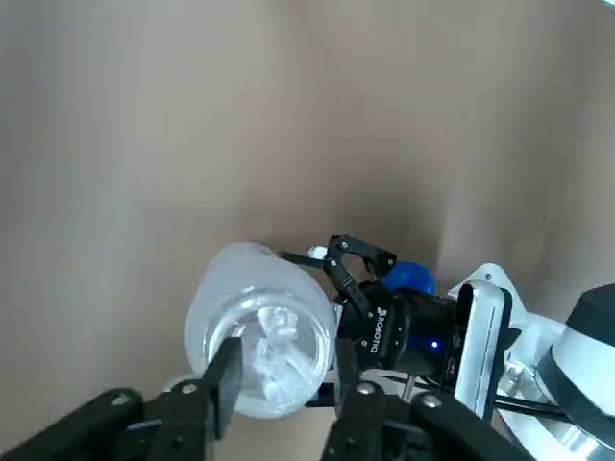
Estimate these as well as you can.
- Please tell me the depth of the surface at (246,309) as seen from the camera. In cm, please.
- Around 15.6 centimeters.
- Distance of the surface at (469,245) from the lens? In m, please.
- That's 0.465 meters.
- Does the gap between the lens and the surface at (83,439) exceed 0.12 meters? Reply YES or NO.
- NO
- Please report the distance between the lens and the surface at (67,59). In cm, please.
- 36.7 centimeters or so.
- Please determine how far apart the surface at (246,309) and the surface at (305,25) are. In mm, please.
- The distance is about 373 millimeters.
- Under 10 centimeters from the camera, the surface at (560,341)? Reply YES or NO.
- NO
